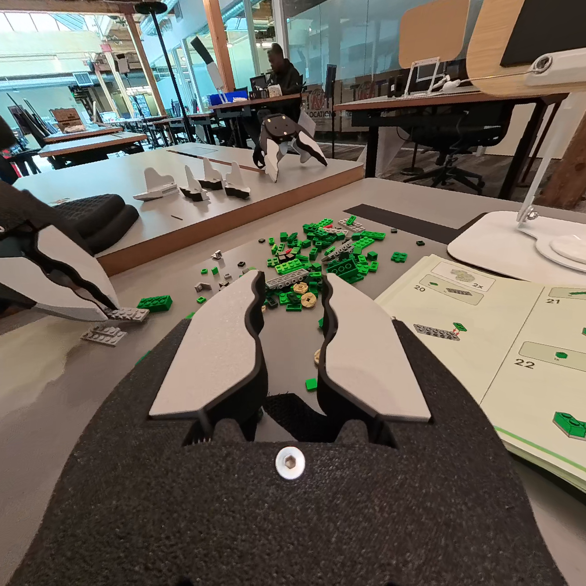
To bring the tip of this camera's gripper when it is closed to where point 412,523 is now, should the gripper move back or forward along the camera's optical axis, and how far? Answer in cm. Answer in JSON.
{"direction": "back", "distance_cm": 10.1}

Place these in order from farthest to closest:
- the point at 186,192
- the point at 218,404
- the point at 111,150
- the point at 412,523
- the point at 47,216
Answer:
1. the point at 111,150
2. the point at 186,192
3. the point at 47,216
4. the point at 218,404
5. the point at 412,523

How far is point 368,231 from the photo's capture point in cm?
35.7

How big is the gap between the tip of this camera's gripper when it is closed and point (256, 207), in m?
0.335

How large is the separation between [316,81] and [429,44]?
404.5 centimetres

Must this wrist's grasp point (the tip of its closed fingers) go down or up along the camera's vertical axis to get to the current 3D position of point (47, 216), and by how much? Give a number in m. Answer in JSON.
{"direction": "up", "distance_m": 0.060}

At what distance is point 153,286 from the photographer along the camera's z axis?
12.39 inches

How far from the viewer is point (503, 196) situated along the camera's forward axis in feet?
4.937

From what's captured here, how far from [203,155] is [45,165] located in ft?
12.018

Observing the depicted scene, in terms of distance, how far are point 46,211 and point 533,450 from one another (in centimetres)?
39.0

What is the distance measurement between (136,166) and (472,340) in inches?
43.52

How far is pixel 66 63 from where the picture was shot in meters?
4.725

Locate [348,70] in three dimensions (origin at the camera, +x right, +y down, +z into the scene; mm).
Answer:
(890, -3551, 3927)

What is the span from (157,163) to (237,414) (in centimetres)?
107.5

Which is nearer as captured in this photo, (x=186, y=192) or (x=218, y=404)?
(x=218, y=404)

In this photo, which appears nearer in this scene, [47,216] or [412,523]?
[412,523]

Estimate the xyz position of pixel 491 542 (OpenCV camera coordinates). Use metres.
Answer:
(0.032, 0.041, 0.040)

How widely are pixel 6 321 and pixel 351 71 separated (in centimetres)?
523.3

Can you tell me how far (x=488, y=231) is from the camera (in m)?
0.322

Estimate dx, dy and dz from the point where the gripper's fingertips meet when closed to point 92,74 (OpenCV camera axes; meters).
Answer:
(-4.073, -4.422, 4.839)

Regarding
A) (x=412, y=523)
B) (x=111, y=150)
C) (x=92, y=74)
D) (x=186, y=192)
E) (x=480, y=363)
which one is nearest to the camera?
(x=412, y=523)

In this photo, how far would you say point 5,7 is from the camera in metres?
3.999

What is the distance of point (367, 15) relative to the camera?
132.25 inches

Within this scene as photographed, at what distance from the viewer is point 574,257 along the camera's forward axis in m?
0.249

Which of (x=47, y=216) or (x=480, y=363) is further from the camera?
(x=47, y=216)

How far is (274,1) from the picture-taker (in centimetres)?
415.4

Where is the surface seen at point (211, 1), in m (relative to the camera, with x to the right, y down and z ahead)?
(-1.165, -4.183, 3.533)
